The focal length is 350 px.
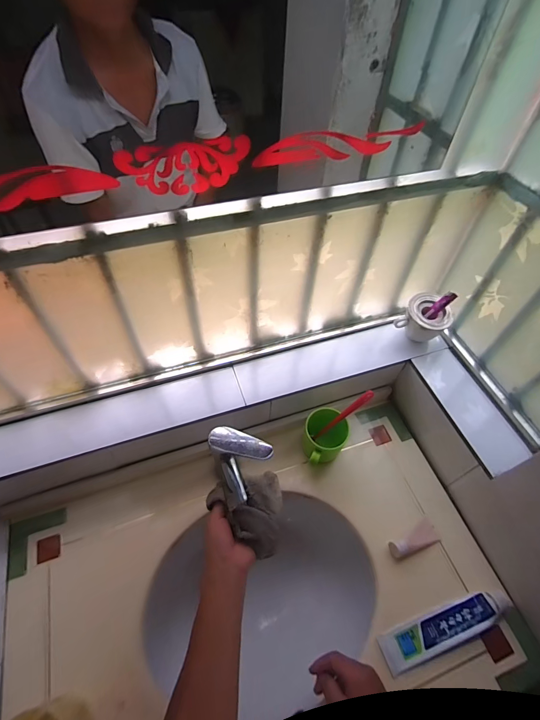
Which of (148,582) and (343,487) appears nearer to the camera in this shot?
(148,582)

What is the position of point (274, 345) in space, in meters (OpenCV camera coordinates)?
(0.010, -0.030, 0.712)

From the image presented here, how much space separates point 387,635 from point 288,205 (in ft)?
2.196

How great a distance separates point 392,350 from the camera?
757 millimetres

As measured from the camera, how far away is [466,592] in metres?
0.585

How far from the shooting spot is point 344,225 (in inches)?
20.81

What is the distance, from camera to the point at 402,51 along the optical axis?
0.662 metres

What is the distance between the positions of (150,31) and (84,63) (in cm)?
17.6

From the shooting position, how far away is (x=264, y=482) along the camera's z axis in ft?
1.896

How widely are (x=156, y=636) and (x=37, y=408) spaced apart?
1.477ft

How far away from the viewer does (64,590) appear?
57.2 cm

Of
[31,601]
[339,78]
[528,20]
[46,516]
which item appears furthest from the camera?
[339,78]

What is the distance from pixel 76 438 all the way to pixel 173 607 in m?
0.367

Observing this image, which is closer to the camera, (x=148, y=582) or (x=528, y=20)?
(x=528, y=20)

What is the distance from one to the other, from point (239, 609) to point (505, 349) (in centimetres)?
60.0

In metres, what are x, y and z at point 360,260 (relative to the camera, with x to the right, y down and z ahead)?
(0.159, -0.174, 0.610)

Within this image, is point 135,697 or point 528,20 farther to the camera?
point 135,697

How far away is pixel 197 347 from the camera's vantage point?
2.114ft

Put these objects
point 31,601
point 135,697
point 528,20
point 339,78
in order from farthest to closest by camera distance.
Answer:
point 339,78
point 31,601
point 135,697
point 528,20

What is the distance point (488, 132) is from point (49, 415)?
840 mm

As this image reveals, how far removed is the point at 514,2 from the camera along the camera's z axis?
376mm

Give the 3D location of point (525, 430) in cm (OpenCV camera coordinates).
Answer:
(44.4, 12.2, 60.7)

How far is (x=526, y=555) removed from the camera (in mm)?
543
